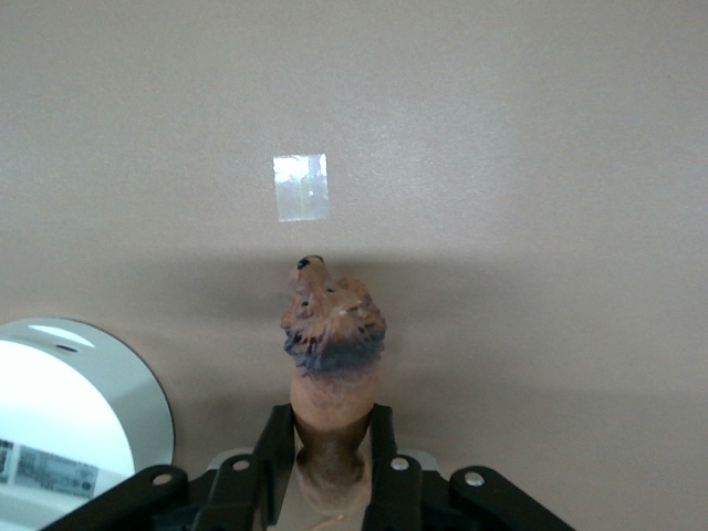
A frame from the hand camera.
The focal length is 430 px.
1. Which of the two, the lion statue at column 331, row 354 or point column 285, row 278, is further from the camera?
point column 285, row 278
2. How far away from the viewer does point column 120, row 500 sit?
100 mm
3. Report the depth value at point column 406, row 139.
196 mm
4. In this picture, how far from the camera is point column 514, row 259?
202 mm
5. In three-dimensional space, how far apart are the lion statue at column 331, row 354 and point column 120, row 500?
63 mm
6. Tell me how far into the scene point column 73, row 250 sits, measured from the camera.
202 mm
